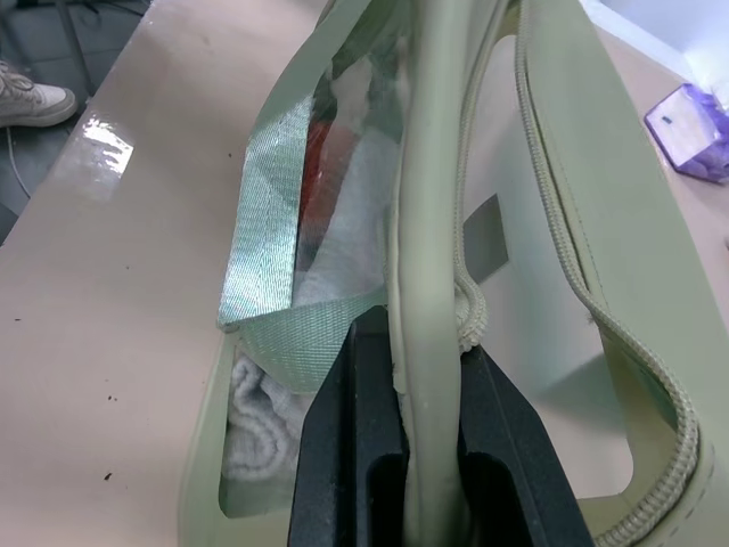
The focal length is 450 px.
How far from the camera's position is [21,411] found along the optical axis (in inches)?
5.86

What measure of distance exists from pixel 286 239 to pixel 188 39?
21.2 centimetres

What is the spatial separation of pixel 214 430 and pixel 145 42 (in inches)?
8.60

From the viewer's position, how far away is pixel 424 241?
2.72 inches

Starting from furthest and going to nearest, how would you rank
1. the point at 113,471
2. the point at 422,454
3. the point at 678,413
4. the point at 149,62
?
the point at 149,62, the point at 113,471, the point at 678,413, the point at 422,454

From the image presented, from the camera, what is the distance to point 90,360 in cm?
16.6

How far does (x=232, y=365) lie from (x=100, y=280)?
0.210 ft

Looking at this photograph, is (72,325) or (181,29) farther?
(181,29)

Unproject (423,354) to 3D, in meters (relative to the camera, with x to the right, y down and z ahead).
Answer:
(0.009, 0.012, 0.065)

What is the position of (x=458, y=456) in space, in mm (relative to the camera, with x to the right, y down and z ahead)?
(14, 25, 62)

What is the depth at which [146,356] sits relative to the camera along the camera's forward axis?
175 millimetres

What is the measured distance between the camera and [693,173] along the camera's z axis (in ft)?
1.679

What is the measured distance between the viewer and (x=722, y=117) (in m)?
0.483

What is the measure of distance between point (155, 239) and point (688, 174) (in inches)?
22.87

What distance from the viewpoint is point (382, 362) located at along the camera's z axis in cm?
7.0

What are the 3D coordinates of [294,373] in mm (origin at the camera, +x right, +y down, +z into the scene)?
(-18, 28, 127)

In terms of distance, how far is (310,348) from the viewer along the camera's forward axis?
11.8 cm

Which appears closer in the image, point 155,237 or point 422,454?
point 422,454

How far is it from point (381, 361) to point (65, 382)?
0.468ft

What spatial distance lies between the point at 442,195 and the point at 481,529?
0.161 feet

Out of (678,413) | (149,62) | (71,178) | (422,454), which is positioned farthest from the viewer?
(149,62)

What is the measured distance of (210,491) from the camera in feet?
0.517

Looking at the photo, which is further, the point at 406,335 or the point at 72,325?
the point at 72,325
